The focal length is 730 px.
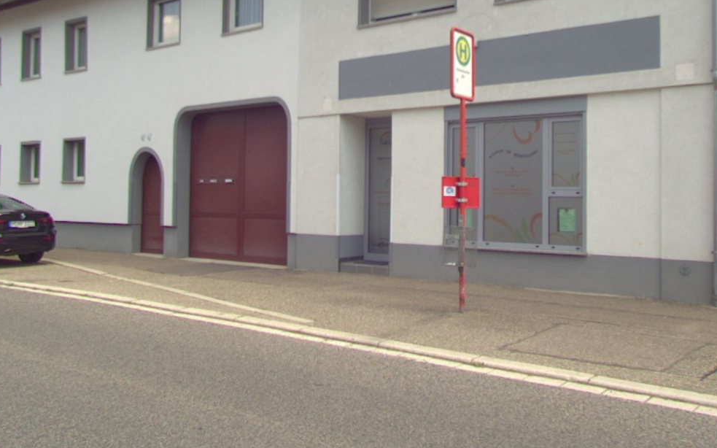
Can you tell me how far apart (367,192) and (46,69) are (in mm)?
9669

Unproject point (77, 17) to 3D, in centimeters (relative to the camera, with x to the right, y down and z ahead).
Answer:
(-661, -472, 1669)

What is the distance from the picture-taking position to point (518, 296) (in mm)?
9465

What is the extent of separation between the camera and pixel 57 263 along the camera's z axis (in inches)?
565

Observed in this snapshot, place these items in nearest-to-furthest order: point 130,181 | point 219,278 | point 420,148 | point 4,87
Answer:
1. point 420,148
2. point 219,278
3. point 130,181
4. point 4,87

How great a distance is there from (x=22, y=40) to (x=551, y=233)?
14.5m

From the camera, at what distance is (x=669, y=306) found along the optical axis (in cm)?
859

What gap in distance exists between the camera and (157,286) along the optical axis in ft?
35.7

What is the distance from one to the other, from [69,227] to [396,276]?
30.4ft

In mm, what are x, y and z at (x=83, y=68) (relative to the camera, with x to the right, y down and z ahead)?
(-6543, -3600, 16961)

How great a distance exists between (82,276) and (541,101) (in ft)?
25.7

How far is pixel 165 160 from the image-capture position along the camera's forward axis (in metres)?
14.9

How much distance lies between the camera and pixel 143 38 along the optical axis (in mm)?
15313

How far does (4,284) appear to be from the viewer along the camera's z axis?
37.0 ft

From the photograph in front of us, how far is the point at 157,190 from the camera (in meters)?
15.6

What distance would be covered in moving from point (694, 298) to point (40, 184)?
48.6 ft

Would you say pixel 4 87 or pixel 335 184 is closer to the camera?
pixel 335 184

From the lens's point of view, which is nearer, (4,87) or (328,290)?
(328,290)

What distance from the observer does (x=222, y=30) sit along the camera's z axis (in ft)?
45.2

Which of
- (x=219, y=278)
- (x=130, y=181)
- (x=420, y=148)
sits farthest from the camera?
(x=130, y=181)

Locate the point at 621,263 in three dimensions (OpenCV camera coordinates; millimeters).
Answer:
(3310, 475, 9288)

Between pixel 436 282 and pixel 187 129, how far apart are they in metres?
6.73

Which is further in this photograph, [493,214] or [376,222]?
[376,222]
